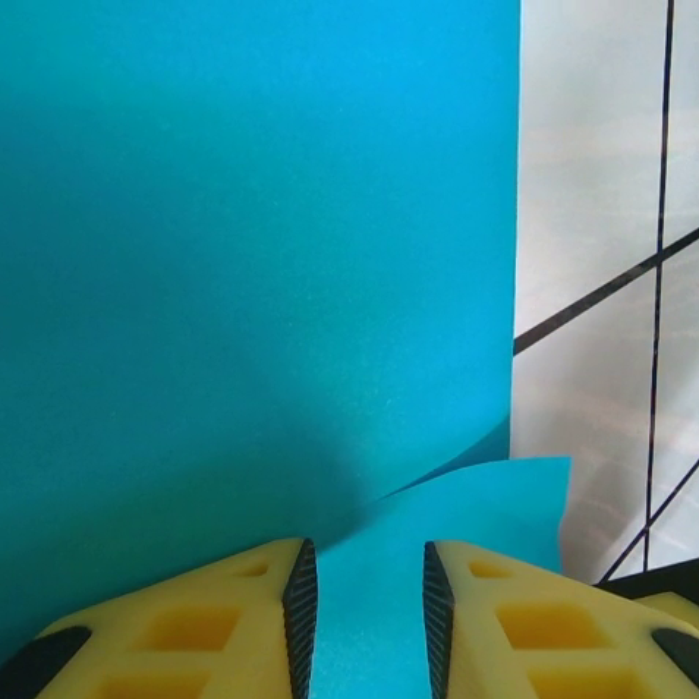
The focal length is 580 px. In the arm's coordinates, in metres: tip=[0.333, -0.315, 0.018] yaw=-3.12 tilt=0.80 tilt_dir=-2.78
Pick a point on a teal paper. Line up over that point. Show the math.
Teal paper: at (205, 238)
Spot straight below the gripper: (338, 547)
Error right in the image ≈ -0.022 m
Error up in the image ≈ 0.051 m
Image right, in the arm's axes = (cos(yaw), sin(yaw)) = (cos(-3.12), sin(-3.12)) = (-1.000, -0.022)
Image up, in the arm's axes = (-sin(yaw), cos(yaw)) = (0.022, -1.000)
Move = error right × image right + error up × image up = -0.022 × (-1.000, -0.022) + 0.051 × (0.022, -1.000) = (0.023, -0.051) m
New position = tip + move = (0.333, -0.315) + (0.023, -0.051) = (0.356, -0.366) m
Distance to move = √(0.023² + (-0.051)²) = 0.056 m
Lined up before the move (within 0.02 m)? 0.056 ≥ 0.02, so no
